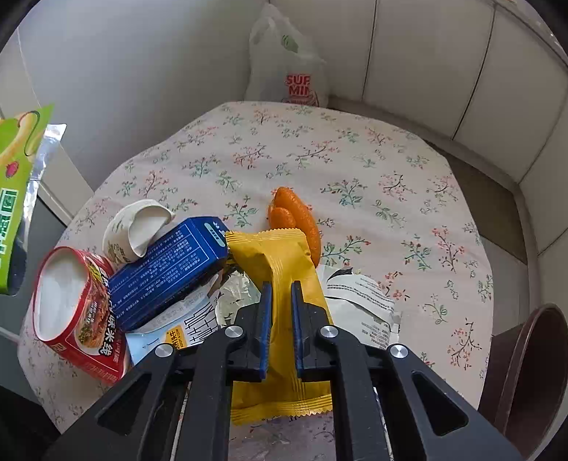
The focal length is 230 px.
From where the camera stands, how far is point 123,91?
336 mm

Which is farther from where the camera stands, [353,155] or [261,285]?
[353,155]

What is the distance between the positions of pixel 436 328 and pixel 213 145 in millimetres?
383

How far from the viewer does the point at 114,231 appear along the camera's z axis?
0.572 feet

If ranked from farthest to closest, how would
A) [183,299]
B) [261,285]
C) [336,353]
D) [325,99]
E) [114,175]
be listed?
[325,99]
[114,175]
[183,299]
[261,285]
[336,353]

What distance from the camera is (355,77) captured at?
26.91 inches

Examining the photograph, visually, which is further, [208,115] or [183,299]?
[208,115]

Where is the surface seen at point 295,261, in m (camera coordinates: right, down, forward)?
(0.007, 0.019, 0.139)

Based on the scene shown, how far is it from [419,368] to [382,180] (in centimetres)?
26.5

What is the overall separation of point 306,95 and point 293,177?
562 millimetres

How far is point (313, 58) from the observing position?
0.560 meters

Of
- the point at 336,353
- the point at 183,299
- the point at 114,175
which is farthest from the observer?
the point at 114,175

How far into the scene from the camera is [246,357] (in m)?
0.067

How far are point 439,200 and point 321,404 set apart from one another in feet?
0.952

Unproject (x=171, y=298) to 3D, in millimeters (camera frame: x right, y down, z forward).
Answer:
(-94, 56, 165)

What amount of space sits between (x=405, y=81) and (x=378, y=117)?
21.0 centimetres

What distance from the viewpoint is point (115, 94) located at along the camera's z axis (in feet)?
1.060

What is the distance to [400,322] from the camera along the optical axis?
0.179 metres

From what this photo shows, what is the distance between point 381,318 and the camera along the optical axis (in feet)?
0.536

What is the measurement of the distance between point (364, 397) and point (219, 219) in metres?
0.210

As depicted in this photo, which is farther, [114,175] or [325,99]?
[325,99]

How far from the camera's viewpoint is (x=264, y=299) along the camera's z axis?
10.0 centimetres

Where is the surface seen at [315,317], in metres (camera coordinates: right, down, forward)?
(0.014, 0.037, 0.091)
